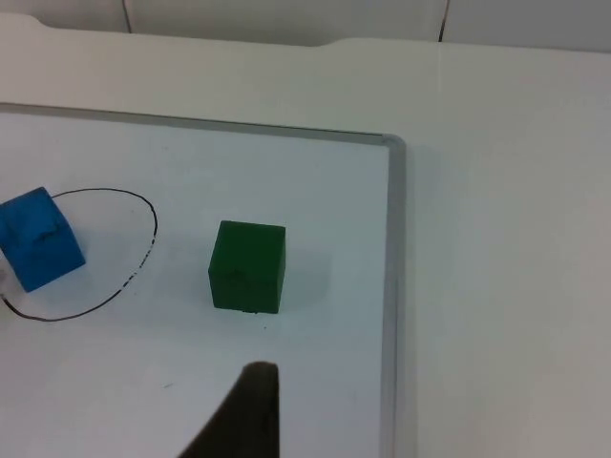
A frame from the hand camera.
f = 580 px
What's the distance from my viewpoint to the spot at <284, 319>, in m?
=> 0.441 meters
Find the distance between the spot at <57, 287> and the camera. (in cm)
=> 45.8 centimeters
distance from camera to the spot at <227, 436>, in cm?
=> 8.8 centimeters
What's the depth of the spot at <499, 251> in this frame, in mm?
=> 490 millimeters
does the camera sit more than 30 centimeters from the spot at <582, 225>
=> Yes
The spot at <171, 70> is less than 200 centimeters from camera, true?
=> Yes
